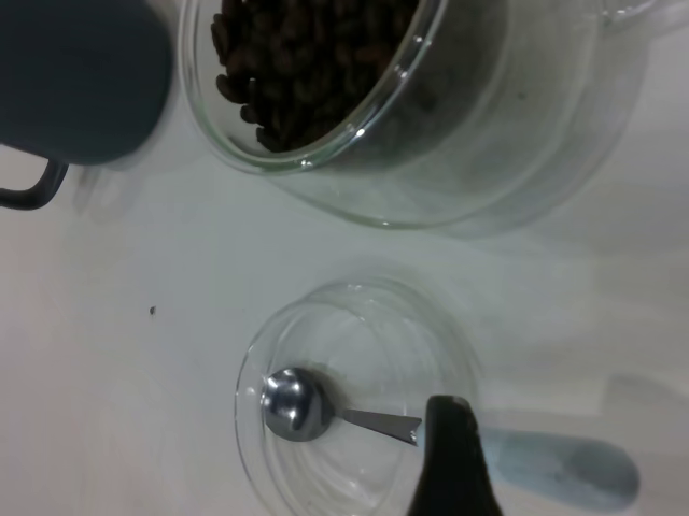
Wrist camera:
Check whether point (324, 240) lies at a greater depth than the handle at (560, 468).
Yes

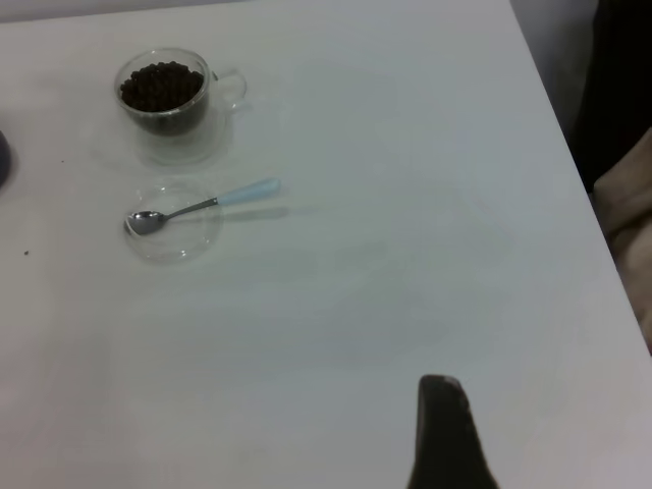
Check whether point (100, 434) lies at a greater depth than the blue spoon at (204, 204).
No

